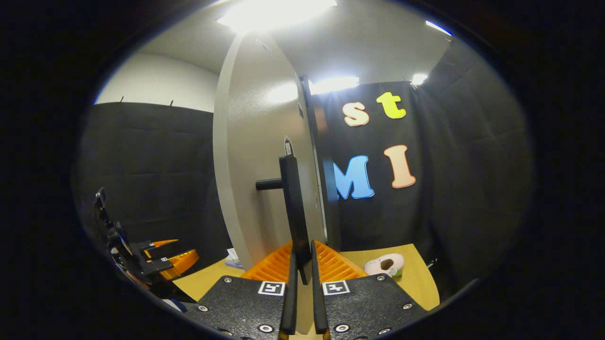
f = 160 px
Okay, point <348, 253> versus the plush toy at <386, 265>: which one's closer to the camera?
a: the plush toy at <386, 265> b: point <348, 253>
a
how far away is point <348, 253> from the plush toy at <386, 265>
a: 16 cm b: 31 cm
b
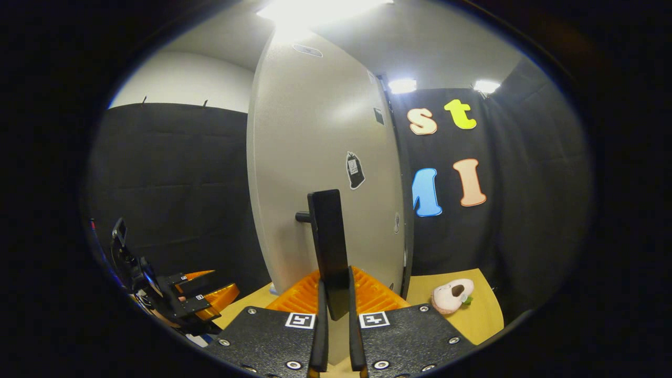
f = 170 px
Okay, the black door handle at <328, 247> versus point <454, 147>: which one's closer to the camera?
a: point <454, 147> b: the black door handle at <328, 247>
b
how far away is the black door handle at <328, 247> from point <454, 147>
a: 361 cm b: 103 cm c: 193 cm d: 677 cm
b
